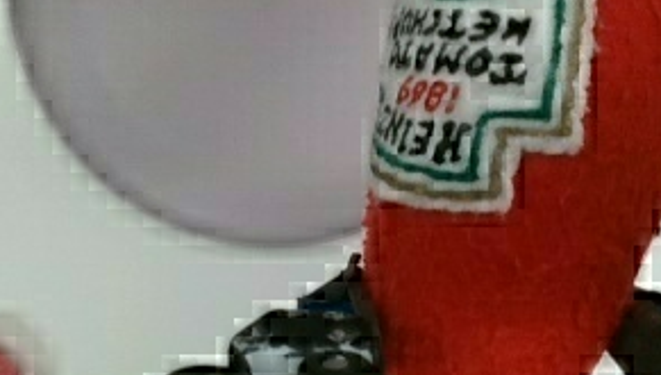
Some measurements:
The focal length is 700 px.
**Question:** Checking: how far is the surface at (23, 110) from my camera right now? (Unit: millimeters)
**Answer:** Somewhere near 380 millimeters.

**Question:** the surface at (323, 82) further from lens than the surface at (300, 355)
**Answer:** yes

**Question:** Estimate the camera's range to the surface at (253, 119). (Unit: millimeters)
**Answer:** Roughly 360 millimeters.

